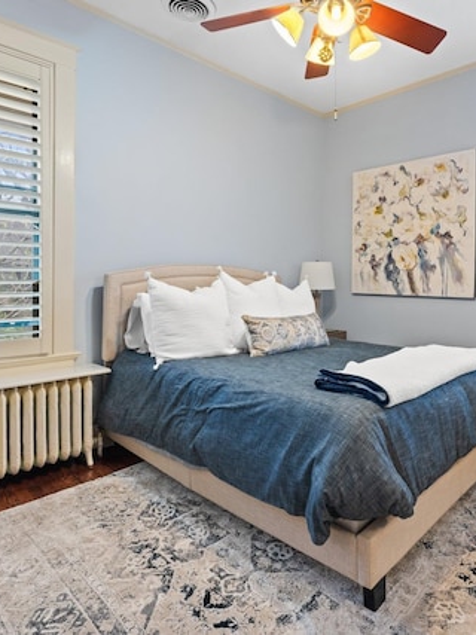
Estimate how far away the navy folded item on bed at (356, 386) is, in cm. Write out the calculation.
Endpoints: (314, 379), (390, 400)
Real size: about 31.8 cm
Apparent size = sqrt((390 - 314)^2 + (400 - 379)^2) = 79 px
Focal length: about 440 px
Depth = focal length * real size / apparent size = 440 * 31.8 / 79 = 177.1 cm
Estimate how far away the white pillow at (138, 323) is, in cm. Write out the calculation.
Endpoints: (139, 292), (138, 353)
Real size: about 39.7 cm
Apparent size = sqrt((139 - 138)^2 + (353 - 292)^2) = 61 px
Depth = focal length * real size / apparent size = 440 * 39.7 / 61 = 286.4 cm
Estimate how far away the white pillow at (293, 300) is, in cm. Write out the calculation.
Endpoints: (277, 298), (313, 298)
Real size: about 28.5 cm
Apparent size = 313 - 277 = 36 px
Depth = focal length * real size / apparent size = 440 * 28.5 / 36 = 348.3 cm
